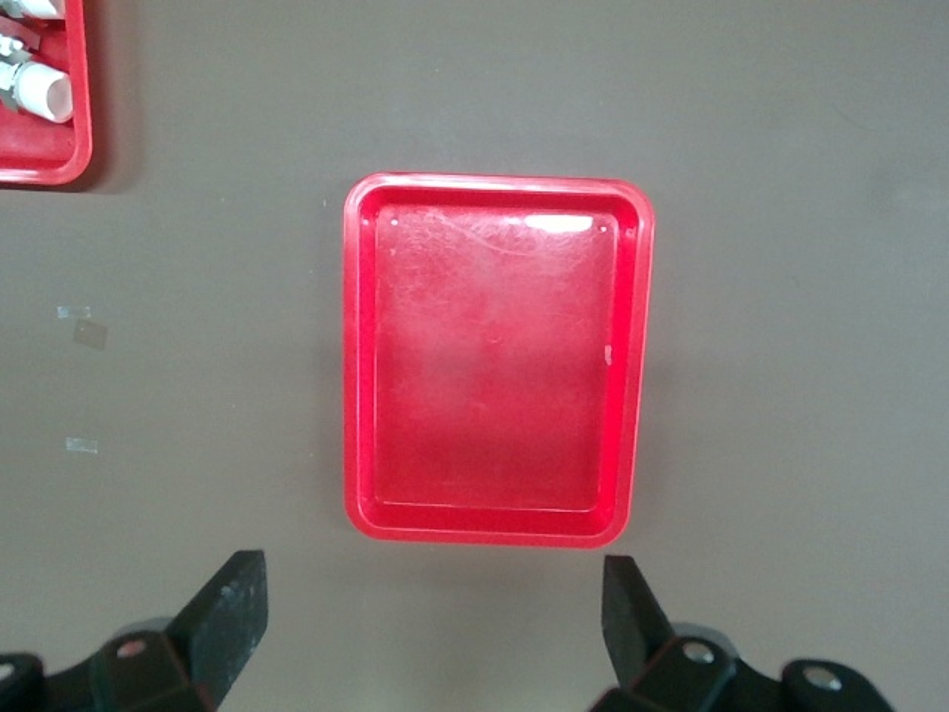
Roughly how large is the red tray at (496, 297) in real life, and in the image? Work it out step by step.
Physical size ≈ 33.0 cm
Edges: (488, 542), (500, 176)
Size in pixels = √((500 − 488)² + (542 − 176)²) = 366 px
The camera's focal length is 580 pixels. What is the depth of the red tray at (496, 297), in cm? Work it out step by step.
Depth = focal length × physical size ÷ size in pixels = 580 × 33.0 ÷ 366 = 52.3 cm
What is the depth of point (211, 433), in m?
0.556
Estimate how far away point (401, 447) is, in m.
0.553
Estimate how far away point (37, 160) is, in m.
0.507
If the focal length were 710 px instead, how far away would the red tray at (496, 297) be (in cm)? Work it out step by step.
Depth = focal length × physical size ÷ size in pixels = 710 × 33.0 ÷ 366 = 64.0 cm
